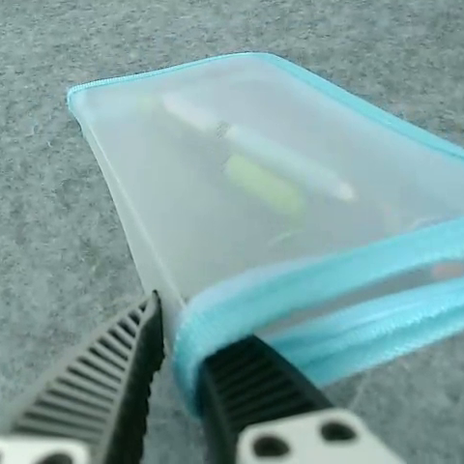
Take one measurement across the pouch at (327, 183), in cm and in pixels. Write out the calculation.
Actual size ~ 16.4 cm
Edge pixels: (135, 263), (439, 137)
Apparent size = sqrt((439 - 135)**2 + (263 - 137)**2) = 329 px
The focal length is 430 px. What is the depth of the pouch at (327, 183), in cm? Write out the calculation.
Depth = focal length * actual size / apparent size = 430 * 16.4 / 329 = 21.4 cm
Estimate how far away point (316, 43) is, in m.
0.279
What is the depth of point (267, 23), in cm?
29.6
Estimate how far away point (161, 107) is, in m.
0.256
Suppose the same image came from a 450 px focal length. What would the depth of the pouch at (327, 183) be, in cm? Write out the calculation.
Depth = focal length * actual size / apparent size = 450 * 16.4 / 329 = 22.4 cm
